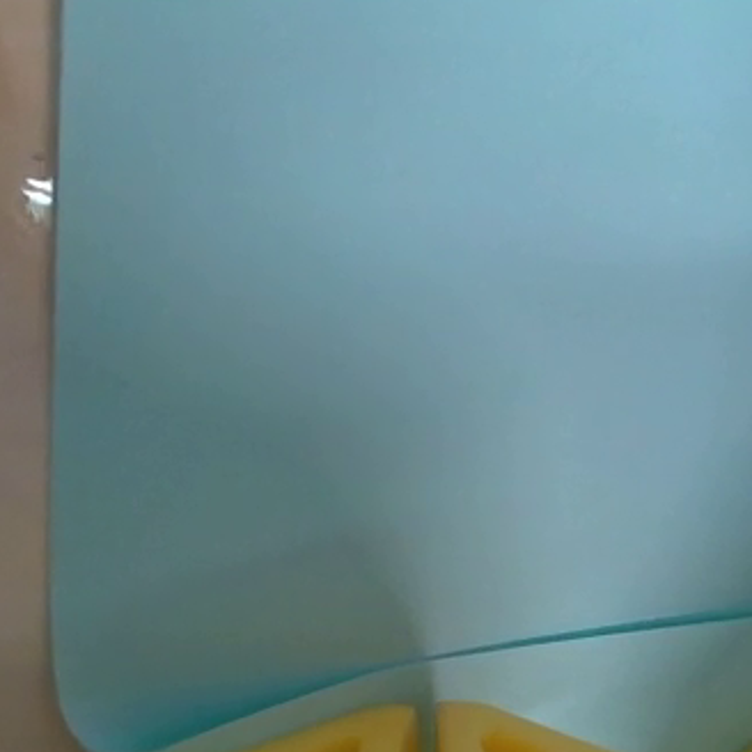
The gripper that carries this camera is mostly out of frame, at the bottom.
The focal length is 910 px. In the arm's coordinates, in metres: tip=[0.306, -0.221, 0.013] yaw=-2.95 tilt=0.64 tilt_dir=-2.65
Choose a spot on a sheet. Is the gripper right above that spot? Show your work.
Sheet: pixel (473, 269)
Going straight down, the gripper lands at: (415, 738)
Offset right in the picture ≈ 0.005 m
Offset up in the picture ≈ 0.049 m
Picture right, in the arm's axes = (cos(yaw), sin(yaw)) = (cos(-2.95), sin(-2.95)) = (-0.982, -0.190)
Picture up, in the arm's axes = (-sin(yaw), cos(yaw)) = (0.190, -0.982)
Move = offset right × picture right + offset up × picture up = 0.005 × (-0.982, -0.190) + 0.049 × (0.190, -0.982) = (0.004, -0.049) m
Target = tip + move = (0.306, -0.221) + (0.004, -0.049) = (0.310, -0.270) m
Length of the move = √(0.004² + (-0.049)²) = 0.049 m
Lined up (within 0.02 m)? 0.049 ≥ 0.02, so no
